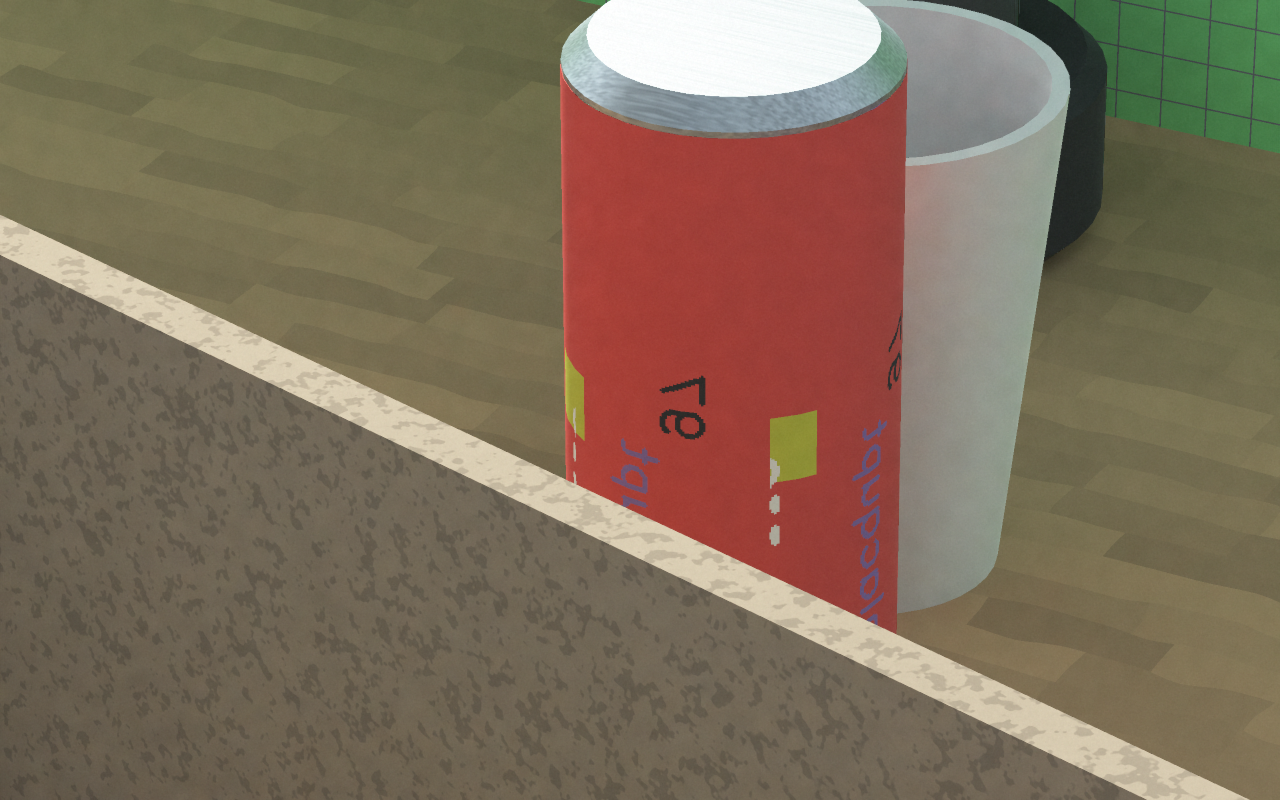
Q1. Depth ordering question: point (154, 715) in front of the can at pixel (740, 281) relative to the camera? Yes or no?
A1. yes

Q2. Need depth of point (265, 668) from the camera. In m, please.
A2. 0.679

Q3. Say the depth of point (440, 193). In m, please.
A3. 1.087

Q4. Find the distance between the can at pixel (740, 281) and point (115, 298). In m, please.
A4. 0.169

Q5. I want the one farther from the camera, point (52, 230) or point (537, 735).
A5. point (52, 230)

